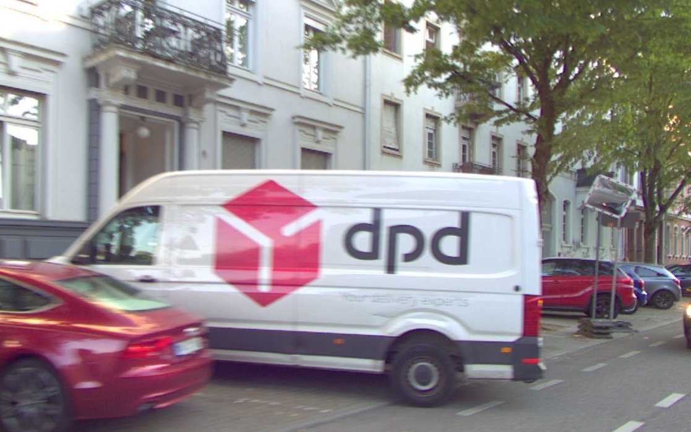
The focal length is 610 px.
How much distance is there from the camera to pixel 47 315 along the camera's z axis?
4768 millimetres

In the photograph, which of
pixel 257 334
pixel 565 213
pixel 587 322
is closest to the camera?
pixel 257 334

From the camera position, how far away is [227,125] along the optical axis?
559 inches

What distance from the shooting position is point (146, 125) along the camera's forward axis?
13785mm

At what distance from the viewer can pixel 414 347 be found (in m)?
6.94

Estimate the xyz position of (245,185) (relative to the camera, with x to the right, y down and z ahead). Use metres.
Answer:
(-1.19, -0.35, 7.28)

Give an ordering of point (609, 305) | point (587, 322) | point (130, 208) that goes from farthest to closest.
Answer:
point (609, 305), point (587, 322), point (130, 208)

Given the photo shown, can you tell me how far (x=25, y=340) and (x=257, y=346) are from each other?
9.61 feet

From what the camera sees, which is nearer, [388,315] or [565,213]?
[388,315]

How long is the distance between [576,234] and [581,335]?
20.1 metres

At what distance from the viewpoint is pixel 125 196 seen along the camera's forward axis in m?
7.35

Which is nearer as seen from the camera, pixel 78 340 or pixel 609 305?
pixel 78 340

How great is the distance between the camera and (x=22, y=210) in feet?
33.8

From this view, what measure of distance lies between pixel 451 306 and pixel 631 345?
709cm

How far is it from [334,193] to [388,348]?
1.86 meters

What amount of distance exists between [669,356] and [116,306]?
9702mm

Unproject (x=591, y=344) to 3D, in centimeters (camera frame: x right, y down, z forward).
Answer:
(462, 238, 1257)

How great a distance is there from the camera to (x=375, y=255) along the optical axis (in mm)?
7045

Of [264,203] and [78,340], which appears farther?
[264,203]

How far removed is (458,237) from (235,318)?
2.67 meters

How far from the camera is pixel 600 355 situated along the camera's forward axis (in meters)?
11.1

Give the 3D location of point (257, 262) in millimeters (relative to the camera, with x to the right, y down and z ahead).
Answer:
(-1034, 517, 7140)

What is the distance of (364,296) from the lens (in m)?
7.01
